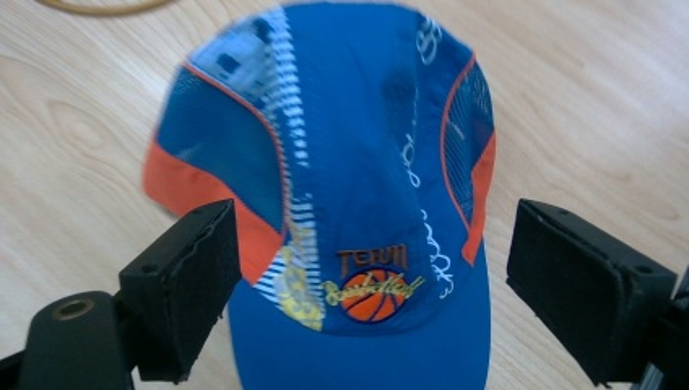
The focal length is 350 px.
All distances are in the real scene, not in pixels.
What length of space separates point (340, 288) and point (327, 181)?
50mm

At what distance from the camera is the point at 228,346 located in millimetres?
205

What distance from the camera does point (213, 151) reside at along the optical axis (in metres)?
0.18

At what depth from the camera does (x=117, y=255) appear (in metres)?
0.21

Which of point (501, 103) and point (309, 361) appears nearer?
point (309, 361)

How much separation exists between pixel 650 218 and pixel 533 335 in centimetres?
12.8

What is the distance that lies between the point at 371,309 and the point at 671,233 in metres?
0.24

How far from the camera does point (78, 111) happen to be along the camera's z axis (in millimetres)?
225

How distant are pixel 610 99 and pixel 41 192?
15.92 inches

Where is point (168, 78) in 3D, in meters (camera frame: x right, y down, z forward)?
(-0.119, -0.078, 0.237)

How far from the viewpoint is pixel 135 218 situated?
0.21 meters

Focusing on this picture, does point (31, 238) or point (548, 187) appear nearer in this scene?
point (31, 238)

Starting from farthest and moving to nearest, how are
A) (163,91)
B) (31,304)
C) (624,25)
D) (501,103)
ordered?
1. (624,25)
2. (501,103)
3. (163,91)
4. (31,304)

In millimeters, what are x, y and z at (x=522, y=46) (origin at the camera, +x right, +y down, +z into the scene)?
(142, -118, 278)

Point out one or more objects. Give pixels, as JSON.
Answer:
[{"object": "cap", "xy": [366, 153]}]

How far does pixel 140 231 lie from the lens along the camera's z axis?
0.21 metres

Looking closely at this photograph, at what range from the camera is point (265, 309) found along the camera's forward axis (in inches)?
7.92

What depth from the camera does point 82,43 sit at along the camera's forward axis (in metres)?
0.24
